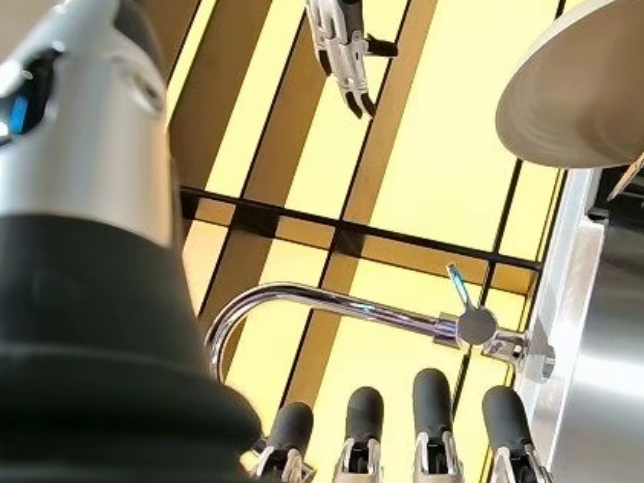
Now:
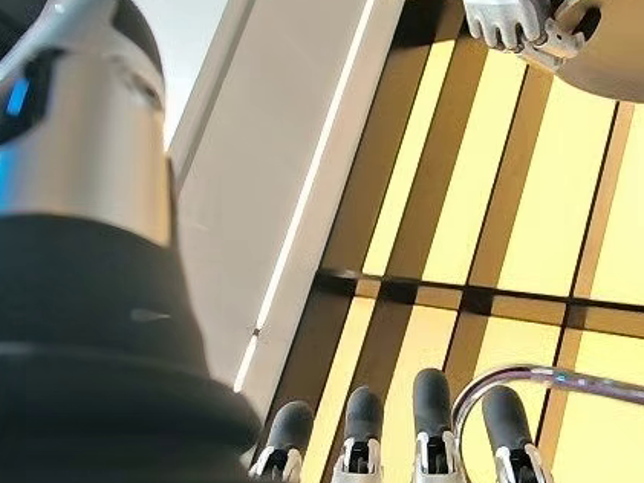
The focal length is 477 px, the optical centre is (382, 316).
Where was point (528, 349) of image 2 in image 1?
[308, 273]
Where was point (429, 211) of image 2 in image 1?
[213, 113]
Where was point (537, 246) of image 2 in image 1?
[323, 169]
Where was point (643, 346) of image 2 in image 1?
[405, 274]
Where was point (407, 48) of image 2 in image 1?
out of view
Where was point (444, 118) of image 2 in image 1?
[233, 6]
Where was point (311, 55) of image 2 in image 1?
out of view
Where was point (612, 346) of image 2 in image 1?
[381, 273]
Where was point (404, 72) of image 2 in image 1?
out of view
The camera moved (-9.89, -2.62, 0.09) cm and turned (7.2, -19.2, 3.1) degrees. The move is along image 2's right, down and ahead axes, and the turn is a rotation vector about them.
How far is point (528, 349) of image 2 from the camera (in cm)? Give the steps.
Same point in image 1: (308, 273)
Lens distortion: small
Without the rotation = (308, 273) rotated by (-7.2, 19.2, -3.1) degrees = (469, 333)
Shift in x = 469 - 528 = -59 px
Pixels from centre = 469 - 382 = 87 px
Depth = (focal length × move right - pixels from centre × move ahead) / shift = (477 × (-9.89) - 87 × 0.09) / (-59) = (-4717.53 - 7.83) / (-59) = -4725.36 / (-59) = 80.1 cm
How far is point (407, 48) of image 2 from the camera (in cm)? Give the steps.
Same point in image 1: out of view, so can't triangulate
Depth ≈ 105.6 cm
